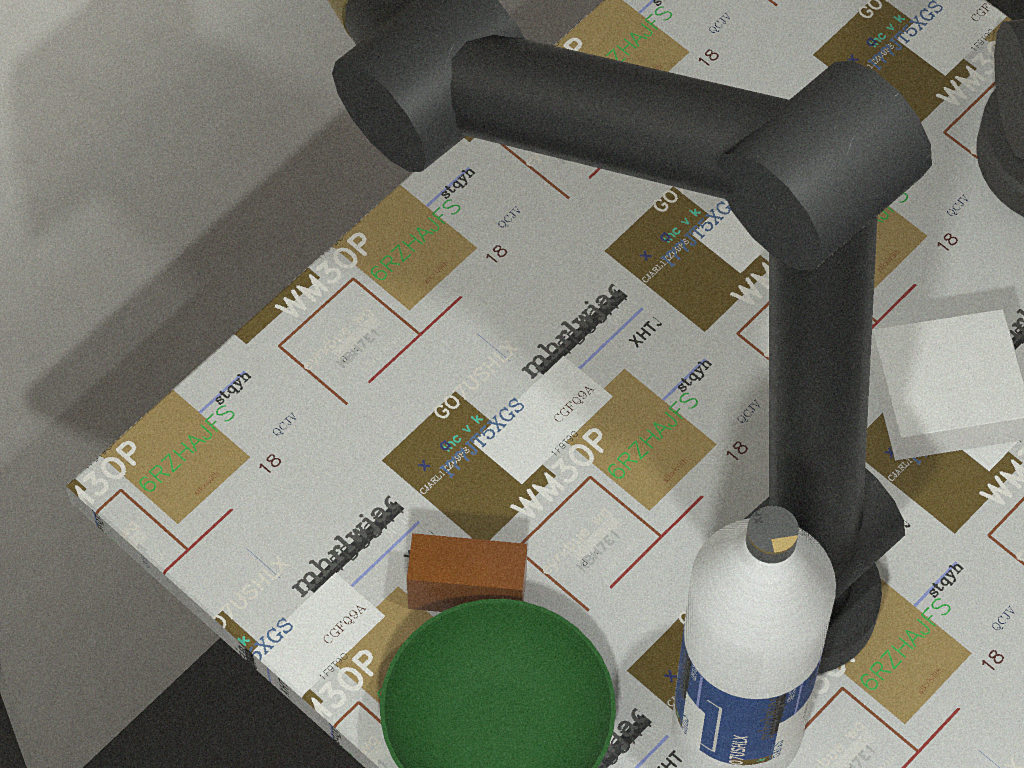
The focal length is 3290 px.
depth gap the box at (948,384) vs the bottle at (752,643): 0.3 m
the point at (929,336) depth from viewpoint: 2.3 m
depth reading for the block at (463,571): 2.2 m
the point at (977,121) camera depth: 2.4 m
measured depth of the point at (437,388): 2.3 m
depth reading for the point at (465,697): 2.2 m
the point at (461,164) camera depth: 2.4 m
